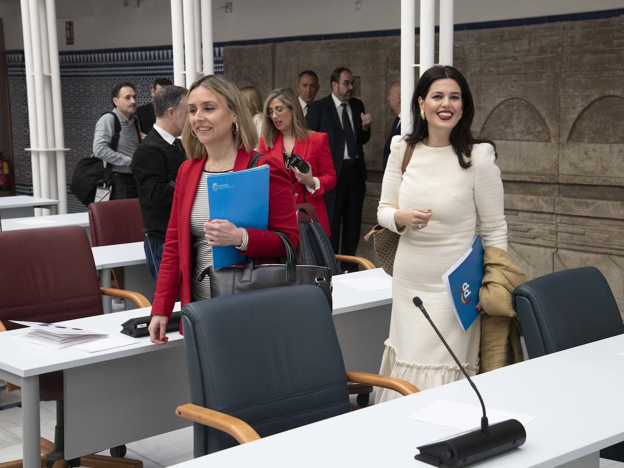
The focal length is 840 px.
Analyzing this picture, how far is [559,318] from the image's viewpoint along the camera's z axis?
2.79 m

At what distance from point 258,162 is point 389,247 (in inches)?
26.4

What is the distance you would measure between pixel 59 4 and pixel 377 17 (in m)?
5.10

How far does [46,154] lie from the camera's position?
8.10m

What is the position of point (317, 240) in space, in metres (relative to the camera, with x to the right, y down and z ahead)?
(0.02, 0.03, 3.87)

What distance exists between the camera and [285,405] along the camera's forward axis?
2497mm

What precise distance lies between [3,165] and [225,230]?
11.2 meters

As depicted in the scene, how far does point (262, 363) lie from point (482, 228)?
105 centimetres

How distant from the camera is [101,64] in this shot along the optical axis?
11225 mm

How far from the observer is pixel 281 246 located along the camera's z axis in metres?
2.94

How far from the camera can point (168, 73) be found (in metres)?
10.00

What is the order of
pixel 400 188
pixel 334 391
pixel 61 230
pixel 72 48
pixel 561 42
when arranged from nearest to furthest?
pixel 334 391 < pixel 400 188 < pixel 61 230 < pixel 561 42 < pixel 72 48

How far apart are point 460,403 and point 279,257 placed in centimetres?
98

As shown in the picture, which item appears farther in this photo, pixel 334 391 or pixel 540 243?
pixel 540 243

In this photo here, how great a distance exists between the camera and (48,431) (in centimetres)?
421

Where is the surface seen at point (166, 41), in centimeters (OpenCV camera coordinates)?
(-174, -230, 999)

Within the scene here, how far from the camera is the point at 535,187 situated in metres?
6.80

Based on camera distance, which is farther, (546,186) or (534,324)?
(546,186)

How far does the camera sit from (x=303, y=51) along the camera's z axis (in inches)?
340

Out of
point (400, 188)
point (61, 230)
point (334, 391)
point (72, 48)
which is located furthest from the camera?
point (72, 48)

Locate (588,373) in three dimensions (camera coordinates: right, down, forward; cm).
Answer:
(83, 42, 248)

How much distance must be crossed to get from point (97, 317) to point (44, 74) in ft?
17.3

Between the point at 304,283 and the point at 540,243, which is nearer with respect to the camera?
the point at 304,283
